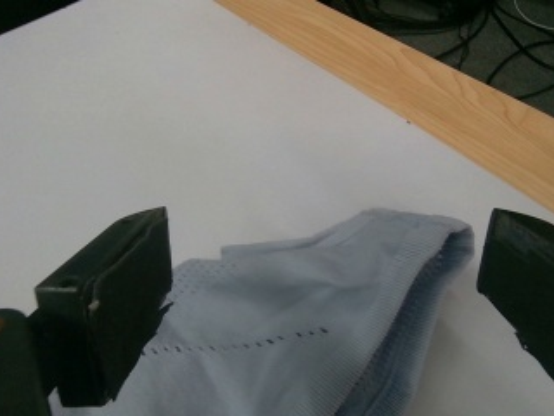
How far does the camera sit from the point at <549, 82>?
It's about 1.17 m away.
How far does the camera sit from the point at <219, 65>?
It's about 0.34 m away.
How far does the camera sit from the point at <366, 257>?
It's about 0.19 m away.
How far does the camera sit from the point at <483, 357>?
It's about 0.18 m away.
How far does the camera sit from the point at <328, 77>?
It's about 0.31 m away.
